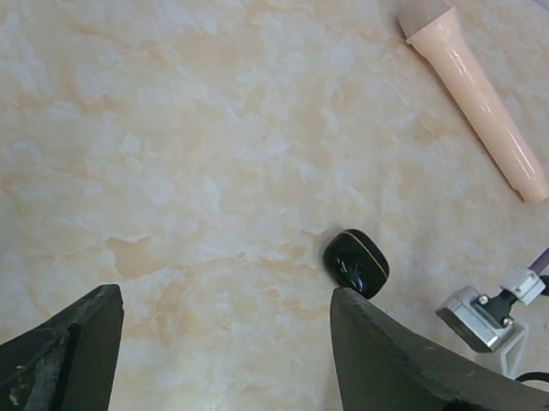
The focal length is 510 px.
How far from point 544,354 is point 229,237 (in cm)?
33.8

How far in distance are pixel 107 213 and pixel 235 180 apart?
0.10 metres

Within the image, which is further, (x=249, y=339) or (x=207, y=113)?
(x=207, y=113)

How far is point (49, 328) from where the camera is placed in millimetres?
101

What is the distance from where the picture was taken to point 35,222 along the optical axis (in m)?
0.31

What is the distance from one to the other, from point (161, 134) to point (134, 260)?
9.5cm

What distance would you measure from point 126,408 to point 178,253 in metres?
0.11

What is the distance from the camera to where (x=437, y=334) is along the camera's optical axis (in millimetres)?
442

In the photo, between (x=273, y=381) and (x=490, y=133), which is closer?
(x=273, y=381)

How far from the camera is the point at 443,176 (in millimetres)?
498

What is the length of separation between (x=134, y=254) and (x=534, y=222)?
41.7 cm

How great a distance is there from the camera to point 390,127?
0.48 meters

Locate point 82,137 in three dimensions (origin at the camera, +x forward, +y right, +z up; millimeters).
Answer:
(337, -131, 46)

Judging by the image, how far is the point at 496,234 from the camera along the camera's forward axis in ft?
1.68

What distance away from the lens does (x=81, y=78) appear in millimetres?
348

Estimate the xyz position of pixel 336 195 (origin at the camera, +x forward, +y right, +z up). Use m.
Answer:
(0.430, 0.050, 0.008)

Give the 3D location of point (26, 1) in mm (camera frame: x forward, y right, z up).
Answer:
(344, -173, 142)

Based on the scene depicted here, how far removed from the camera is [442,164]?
1.651 feet

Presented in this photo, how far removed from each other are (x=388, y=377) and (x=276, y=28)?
15.70 inches

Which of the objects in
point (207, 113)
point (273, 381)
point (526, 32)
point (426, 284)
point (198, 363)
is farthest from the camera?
point (526, 32)

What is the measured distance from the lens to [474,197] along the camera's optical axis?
512 mm

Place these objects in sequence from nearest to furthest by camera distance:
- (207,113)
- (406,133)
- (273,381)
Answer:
1. (273,381)
2. (207,113)
3. (406,133)

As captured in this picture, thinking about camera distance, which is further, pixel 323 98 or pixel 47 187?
pixel 323 98
